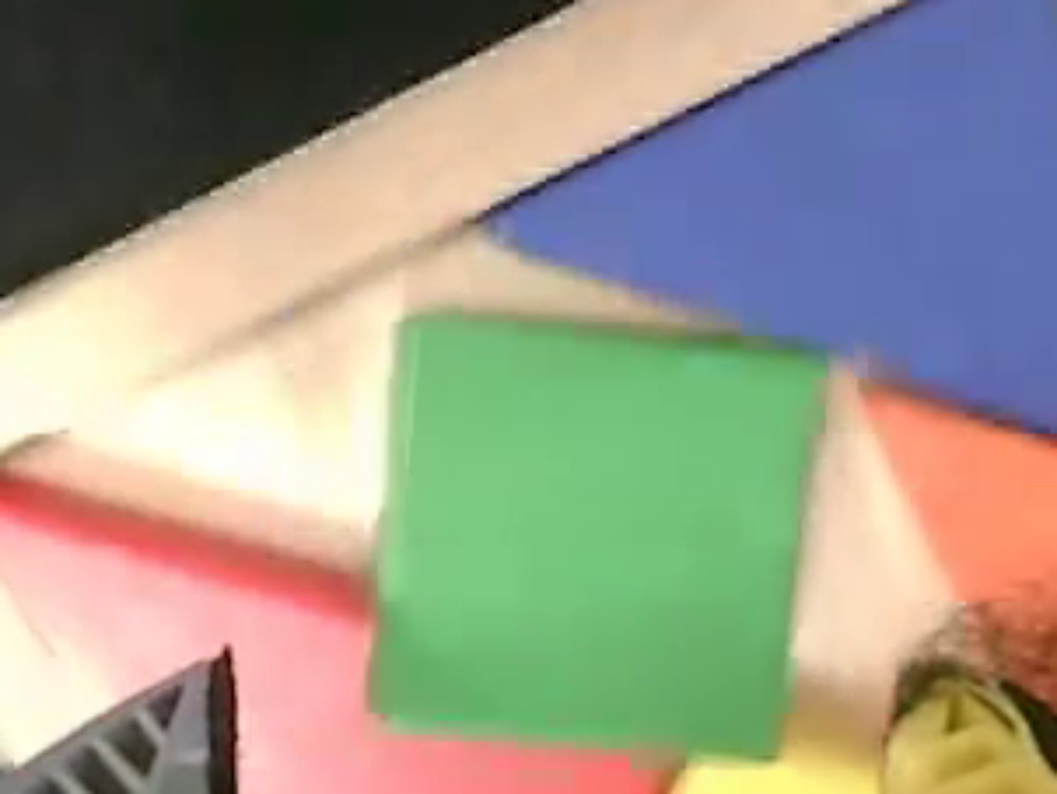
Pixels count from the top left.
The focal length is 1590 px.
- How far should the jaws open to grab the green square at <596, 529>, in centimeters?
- approximately 3.4 centimeters
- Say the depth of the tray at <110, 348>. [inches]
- approximately 5.3 inches
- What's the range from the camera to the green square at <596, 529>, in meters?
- approximately 0.132 meters
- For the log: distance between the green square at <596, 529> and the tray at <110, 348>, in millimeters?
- approximately 43 millimeters
